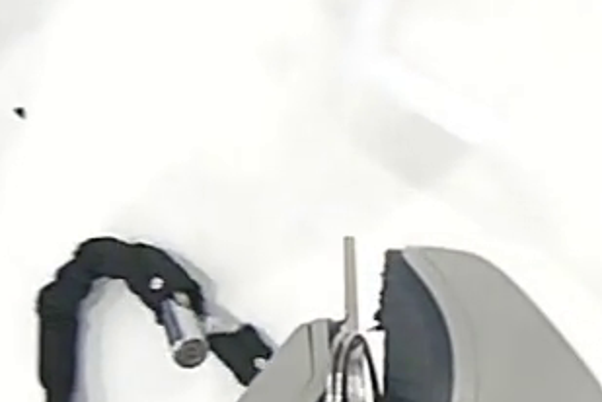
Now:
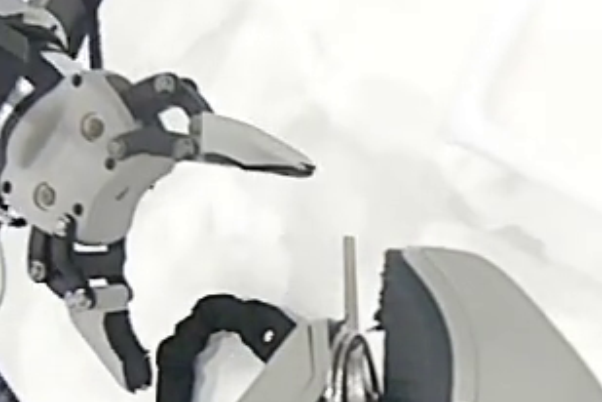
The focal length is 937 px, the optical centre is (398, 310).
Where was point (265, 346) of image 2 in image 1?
[154, 295]
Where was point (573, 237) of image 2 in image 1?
[480, 179]
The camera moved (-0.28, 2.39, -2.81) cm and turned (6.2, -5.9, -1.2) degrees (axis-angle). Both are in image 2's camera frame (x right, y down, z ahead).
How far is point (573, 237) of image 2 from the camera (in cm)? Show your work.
Match in image 1: (480, 179)
Lens distortion: small
Corrected for the turn = (480, 179) rotated by (-6.2, 5.9, 1.2) degrees = (579, 283)
Shift in y = 283 - 237 = 46 px
Pixels from centre = 283 - 310 = -27 px
Depth = (focal length × move down - pixels from centre × move ahead) / shift = (937 × 2.39 - (-27) × (-2.81)) / 46 = (2239.43 - 75.87) / 46 = 2163.56 / 46 = 47.0 cm
